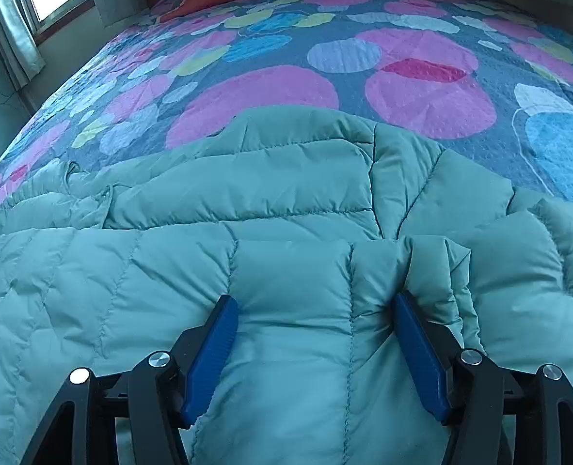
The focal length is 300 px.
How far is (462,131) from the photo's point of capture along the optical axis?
179 mm

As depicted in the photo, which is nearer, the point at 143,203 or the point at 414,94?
the point at 143,203

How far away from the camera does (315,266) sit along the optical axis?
0.123m

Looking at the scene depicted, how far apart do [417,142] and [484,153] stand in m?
0.060

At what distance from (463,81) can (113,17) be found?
5.083 feet

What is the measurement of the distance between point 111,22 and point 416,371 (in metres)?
1.657

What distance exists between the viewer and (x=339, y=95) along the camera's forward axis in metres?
0.228

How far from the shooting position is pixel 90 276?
0.461 ft

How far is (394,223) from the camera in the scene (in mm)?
129

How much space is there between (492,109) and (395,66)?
0.106 metres

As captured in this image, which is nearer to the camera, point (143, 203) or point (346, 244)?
point (346, 244)

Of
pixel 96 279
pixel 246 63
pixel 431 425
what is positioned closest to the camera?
pixel 431 425

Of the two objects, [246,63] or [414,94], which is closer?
[414,94]

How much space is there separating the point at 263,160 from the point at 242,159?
0.53 inches

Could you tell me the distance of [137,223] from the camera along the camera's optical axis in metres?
0.158

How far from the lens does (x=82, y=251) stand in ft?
0.501

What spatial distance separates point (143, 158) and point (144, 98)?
0.186m

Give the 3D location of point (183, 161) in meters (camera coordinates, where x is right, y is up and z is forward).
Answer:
(-0.068, 0.046, 0.181)

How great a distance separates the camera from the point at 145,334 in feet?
0.387

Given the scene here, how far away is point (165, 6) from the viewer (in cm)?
99.9

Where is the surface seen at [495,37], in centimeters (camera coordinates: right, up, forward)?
(30.2, 29.3, 28.8)

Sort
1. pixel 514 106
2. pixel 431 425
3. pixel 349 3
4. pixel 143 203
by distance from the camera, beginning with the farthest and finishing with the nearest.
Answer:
pixel 349 3 → pixel 514 106 → pixel 143 203 → pixel 431 425

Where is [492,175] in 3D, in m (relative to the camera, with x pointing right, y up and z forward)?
(0.111, 0.031, 0.130)
